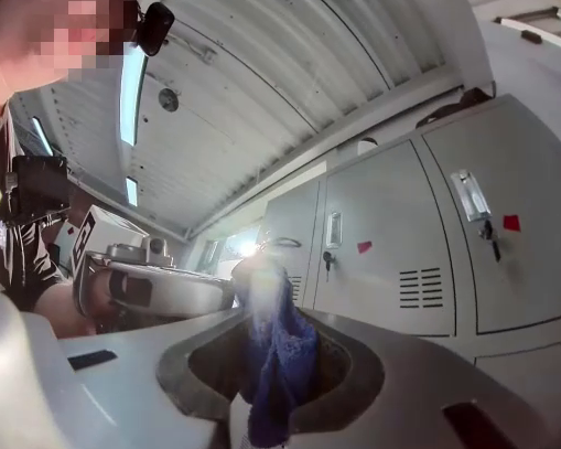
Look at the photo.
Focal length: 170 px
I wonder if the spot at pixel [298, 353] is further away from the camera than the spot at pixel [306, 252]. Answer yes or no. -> no
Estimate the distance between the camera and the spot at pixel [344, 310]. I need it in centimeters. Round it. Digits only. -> 28
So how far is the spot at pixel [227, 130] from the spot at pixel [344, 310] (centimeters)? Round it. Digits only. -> 182
